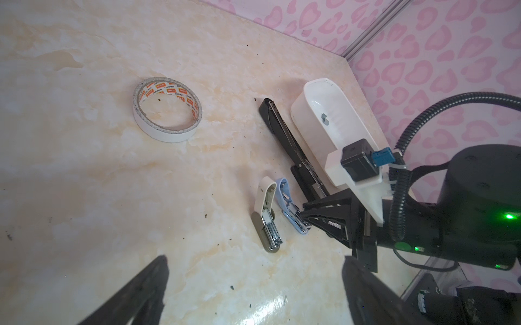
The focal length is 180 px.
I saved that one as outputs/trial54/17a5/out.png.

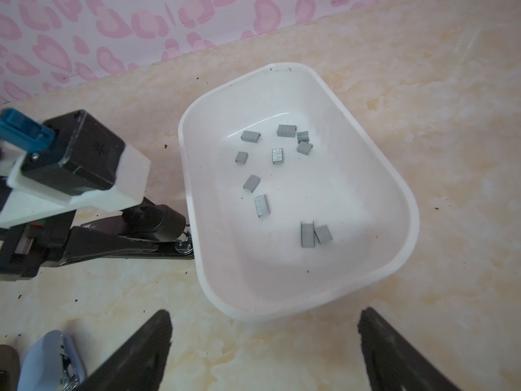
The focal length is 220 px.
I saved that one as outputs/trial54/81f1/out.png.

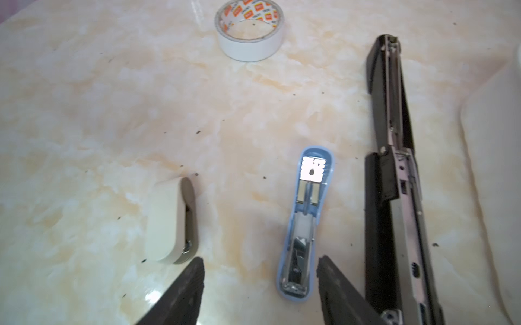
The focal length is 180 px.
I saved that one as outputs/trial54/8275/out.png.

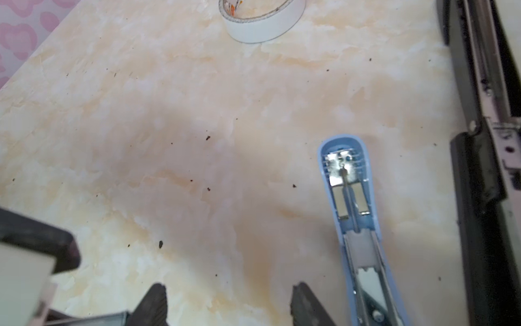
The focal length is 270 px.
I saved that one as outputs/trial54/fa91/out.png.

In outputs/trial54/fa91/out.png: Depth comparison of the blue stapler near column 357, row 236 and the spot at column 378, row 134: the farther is the spot at column 378, row 134.
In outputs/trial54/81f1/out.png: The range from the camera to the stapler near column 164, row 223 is 7.4 inches.
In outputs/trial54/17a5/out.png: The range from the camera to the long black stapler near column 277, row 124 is 14.1 inches.
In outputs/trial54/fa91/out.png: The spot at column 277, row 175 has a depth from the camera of 8.4 inches.
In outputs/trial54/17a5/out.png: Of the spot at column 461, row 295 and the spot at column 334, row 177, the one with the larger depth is the spot at column 461, row 295.
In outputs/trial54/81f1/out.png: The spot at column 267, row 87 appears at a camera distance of 10.8 inches.
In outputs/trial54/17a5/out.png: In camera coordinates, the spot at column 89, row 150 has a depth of 8.5 inches.
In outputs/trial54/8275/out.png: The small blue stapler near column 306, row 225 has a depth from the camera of 5.9 inches.
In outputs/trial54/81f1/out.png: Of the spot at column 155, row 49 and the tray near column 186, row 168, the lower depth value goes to the tray near column 186, row 168.
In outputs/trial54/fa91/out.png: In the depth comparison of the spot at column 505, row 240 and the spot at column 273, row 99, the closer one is the spot at column 505, row 240.
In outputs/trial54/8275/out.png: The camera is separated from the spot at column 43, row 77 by 9.7 inches.
